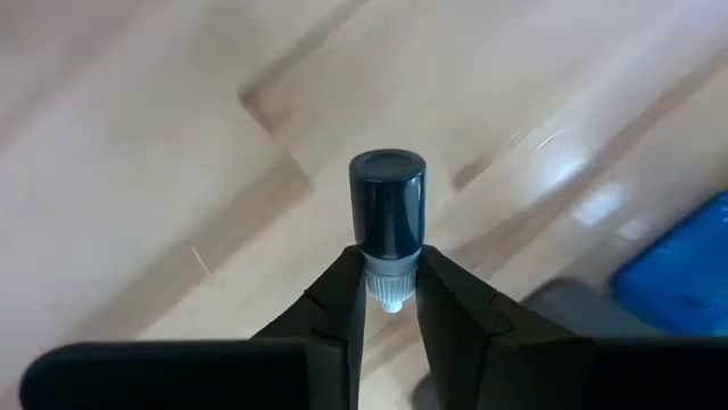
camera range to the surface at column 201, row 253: 5.4 in
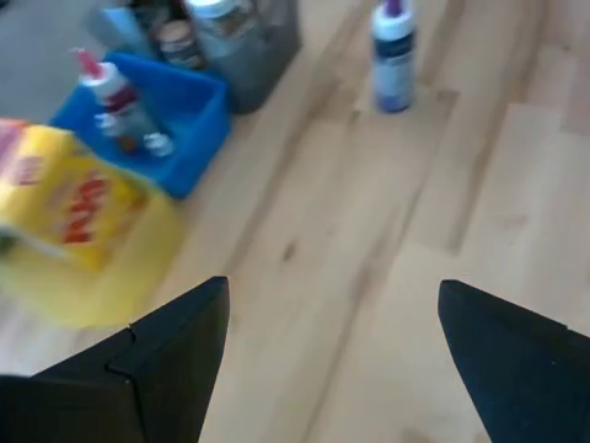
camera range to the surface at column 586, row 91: 13.4 in
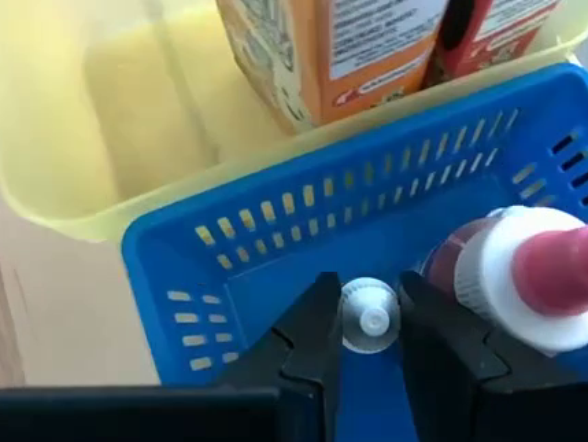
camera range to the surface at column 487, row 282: 3.0 in
